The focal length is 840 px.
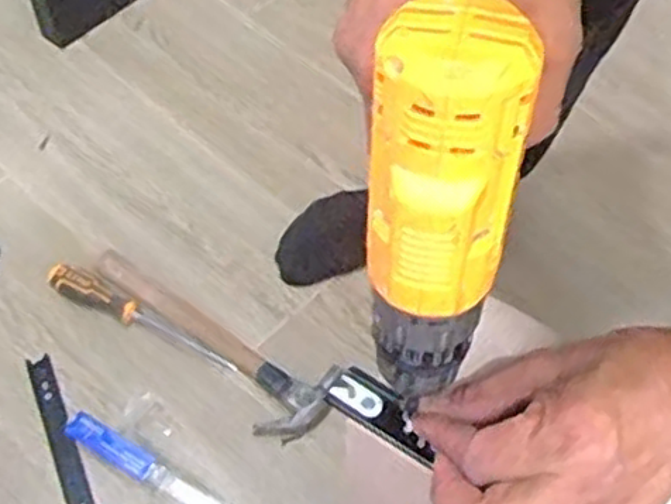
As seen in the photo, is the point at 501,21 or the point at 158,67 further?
the point at 158,67

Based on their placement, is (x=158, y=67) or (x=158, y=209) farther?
(x=158, y=67)

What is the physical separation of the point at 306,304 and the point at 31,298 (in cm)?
30.3

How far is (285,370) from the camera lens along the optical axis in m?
0.89

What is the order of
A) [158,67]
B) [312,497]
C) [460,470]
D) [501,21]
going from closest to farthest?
[501,21] < [460,470] < [312,497] < [158,67]

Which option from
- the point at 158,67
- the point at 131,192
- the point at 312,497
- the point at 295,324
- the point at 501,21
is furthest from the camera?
the point at 158,67

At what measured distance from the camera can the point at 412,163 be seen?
26.9 cm

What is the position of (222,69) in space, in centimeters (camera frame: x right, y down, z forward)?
(-15.3, -24.6, 113.6)

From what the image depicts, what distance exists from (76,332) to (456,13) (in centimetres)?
74.7

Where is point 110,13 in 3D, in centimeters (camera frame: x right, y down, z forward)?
(-32.6, -34.6, 122.0)

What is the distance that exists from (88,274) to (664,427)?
0.70 m

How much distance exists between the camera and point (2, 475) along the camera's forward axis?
2.715 ft

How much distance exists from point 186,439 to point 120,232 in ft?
0.91

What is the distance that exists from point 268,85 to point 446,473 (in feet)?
2.65

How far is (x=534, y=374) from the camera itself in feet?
1.32

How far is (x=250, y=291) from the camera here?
956mm

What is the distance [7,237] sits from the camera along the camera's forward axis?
3.203 ft

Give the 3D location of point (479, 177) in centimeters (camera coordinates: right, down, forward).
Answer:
(4.6, -2.4, 26.9)

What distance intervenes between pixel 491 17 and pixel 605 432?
19.0 cm

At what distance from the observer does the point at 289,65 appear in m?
1.12

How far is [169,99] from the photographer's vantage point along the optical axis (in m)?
1.11

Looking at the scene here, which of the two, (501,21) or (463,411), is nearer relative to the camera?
(501,21)

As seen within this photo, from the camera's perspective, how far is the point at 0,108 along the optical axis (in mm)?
1100
